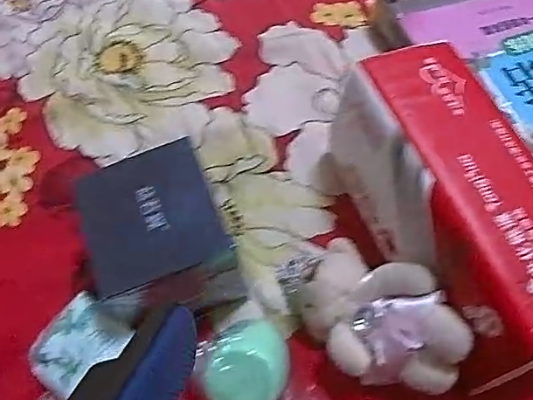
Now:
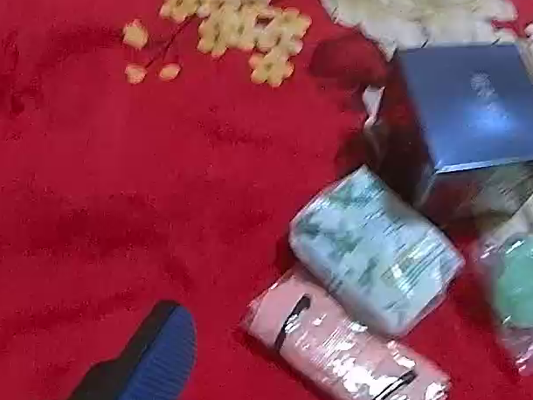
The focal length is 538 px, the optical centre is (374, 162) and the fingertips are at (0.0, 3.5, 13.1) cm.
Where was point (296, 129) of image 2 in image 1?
[33, 265]
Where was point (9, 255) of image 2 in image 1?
out of view
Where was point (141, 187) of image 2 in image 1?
out of view
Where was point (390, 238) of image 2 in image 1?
[104, 356]
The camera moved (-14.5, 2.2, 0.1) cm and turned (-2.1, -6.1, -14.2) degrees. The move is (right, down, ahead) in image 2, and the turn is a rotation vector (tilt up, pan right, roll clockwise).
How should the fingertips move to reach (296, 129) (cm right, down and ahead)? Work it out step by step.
Match in image 1: (33, 265)
Lens distortion: too large to triangulate
Depth ≈ 30.4 cm
Right of the camera = (x − centre x) × depth ÷ focal length = (296 − 374) × 30.4 ÷ 538 = -4.4 cm
Down from the camera = (y − centre y) × depth ÷ focal length = (129 − 162) × 30.4 ÷ 538 = -1.9 cm
From the fingertips = (right, down, depth) − fingertips = (-4.4, -1.9, 30.4) − (0.0, 3.5, 13.1) = (-4.4, -5.4, 17.3) cm
Would the fingertips close on that exact spot? no
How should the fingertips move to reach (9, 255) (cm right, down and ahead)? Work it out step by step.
Match in image 1: out of view, so can't triangulate
Depth ≈ 23.4 cm
Right of the camera ≈ -19.3 cm
Down from the camera ≈ 4.9 cm
From the fingertips = (right, down, depth) − fingertips = (-19.3, 4.9, 23.4) − (0.0, 3.5, 13.1) = (-19.3, 1.4, 10.3) cm
Would the fingertips close on that exact spot? no
